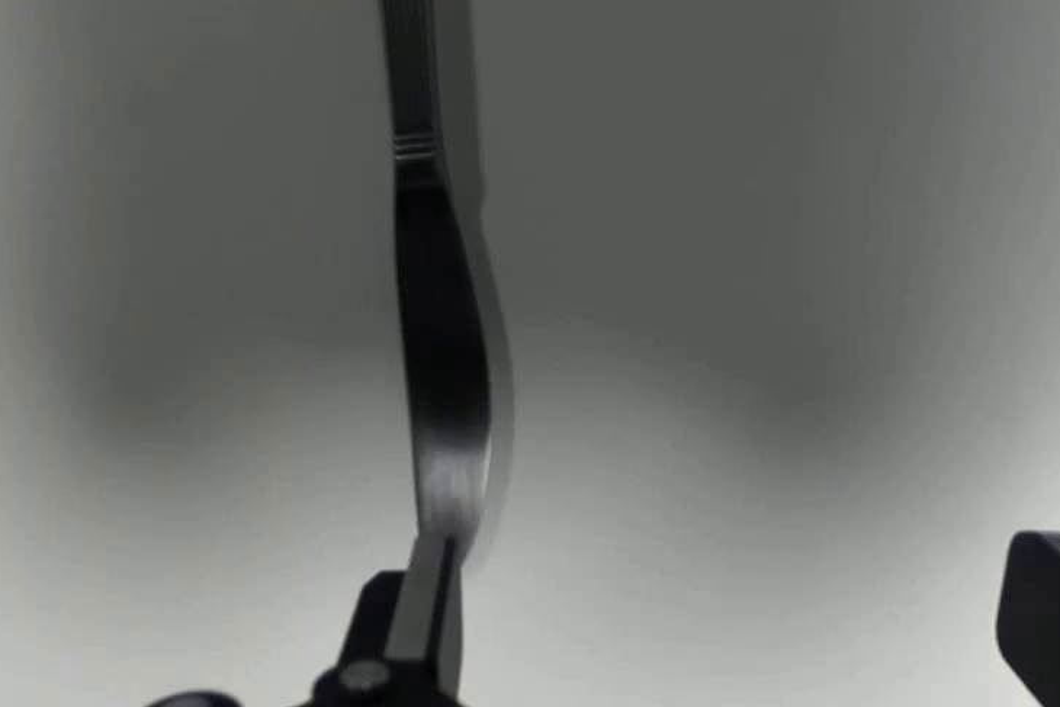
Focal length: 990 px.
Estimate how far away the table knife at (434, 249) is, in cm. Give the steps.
Actual size ≈ 1.9 cm
Endpoints: (397, 253), (482, 245)
Apparent size = √((482 − 397)² + (253 − 245)²) = 85 px
Depth = focal length × actual size / apparent size = 990 × 1.9 / 85 = 22.1 cm
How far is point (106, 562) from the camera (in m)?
0.26
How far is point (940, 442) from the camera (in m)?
0.22
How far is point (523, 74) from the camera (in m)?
0.22
